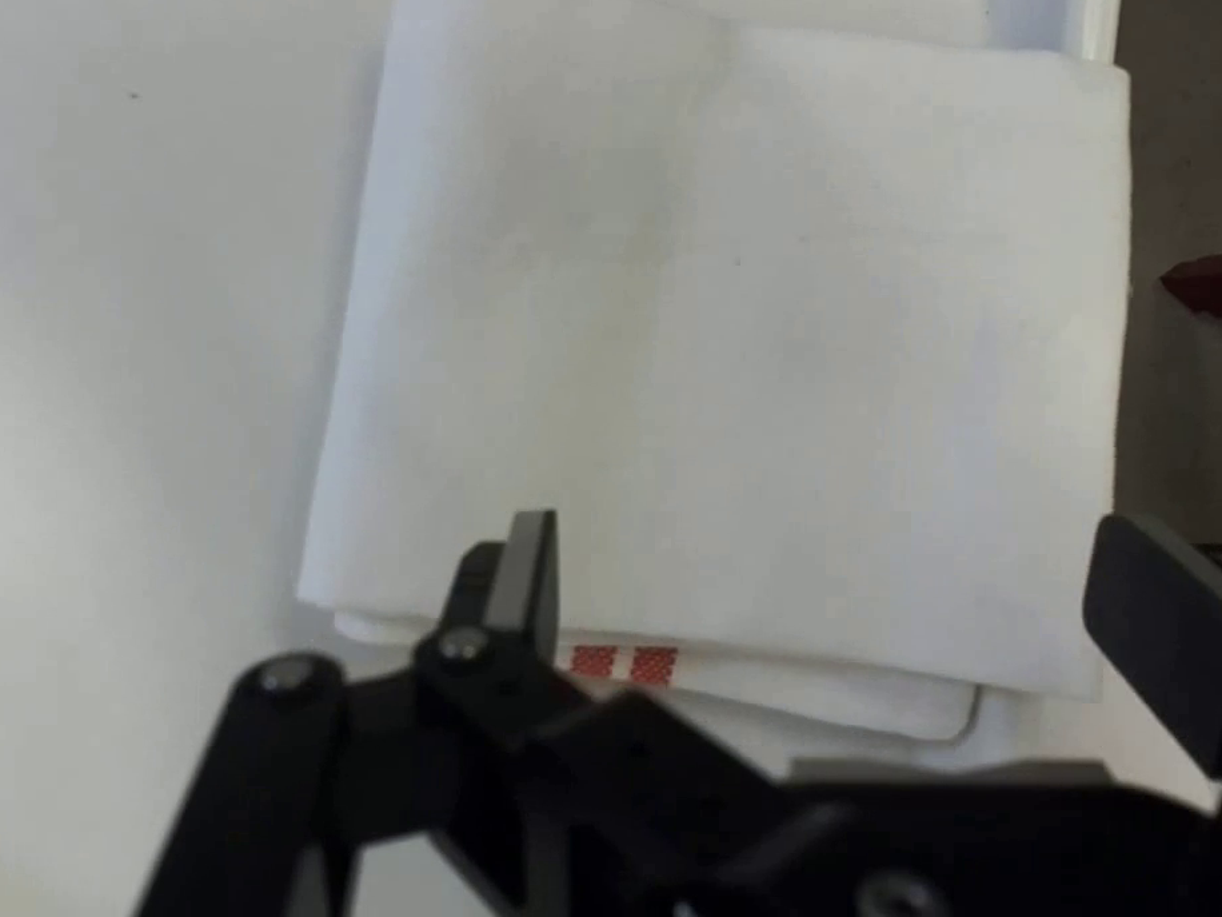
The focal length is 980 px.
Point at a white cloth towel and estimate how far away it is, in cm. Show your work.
Pixel: (737, 314)
Edge pixels: (350, 302), (1112, 415)
Size in the image = sqrt((1112 - 350)^2 + (415 - 302)^2) = 770 px
Physical size ≈ 17.6 cm
Distance = focal length * physical size / size in the image = 980 * 17.6 / 770 = 22.4 cm
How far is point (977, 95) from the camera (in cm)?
22.7
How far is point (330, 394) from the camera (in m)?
0.239
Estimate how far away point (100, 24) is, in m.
0.233
